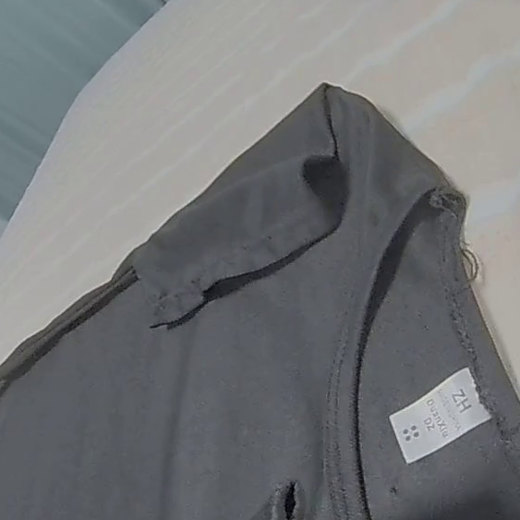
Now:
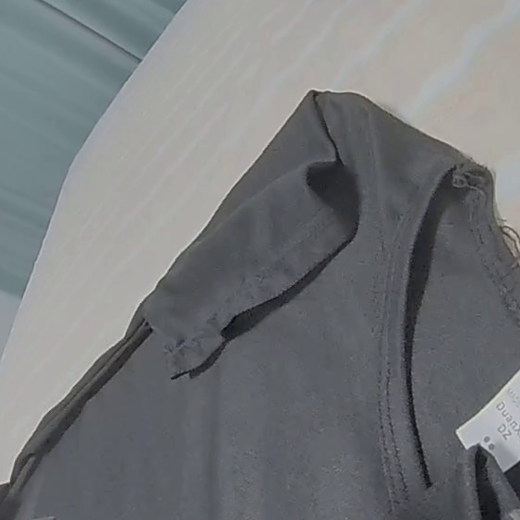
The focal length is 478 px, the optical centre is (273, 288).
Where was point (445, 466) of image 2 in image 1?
[374, 445]
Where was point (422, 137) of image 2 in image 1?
[414, 151]
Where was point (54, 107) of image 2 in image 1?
[70, 36]
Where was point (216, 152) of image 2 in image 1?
[224, 119]
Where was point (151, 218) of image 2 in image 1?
[151, 169]
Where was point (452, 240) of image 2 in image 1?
[419, 252]
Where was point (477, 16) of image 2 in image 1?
[488, 47]
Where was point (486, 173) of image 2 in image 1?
[461, 198]
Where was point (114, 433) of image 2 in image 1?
[87, 369]
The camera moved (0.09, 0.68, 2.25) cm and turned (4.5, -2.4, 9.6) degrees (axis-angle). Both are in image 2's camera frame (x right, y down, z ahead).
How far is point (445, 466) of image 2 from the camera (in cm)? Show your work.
Same point in image 1: (374, 445)
Lens distortion: too large to triangulate
Depth by eye ≈ 13.2 cm
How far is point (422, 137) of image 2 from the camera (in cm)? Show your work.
Same point in image 1: (414, 151)
Lens distortion: too large to triangulate
Depth by eye ≈ 19.2 cm
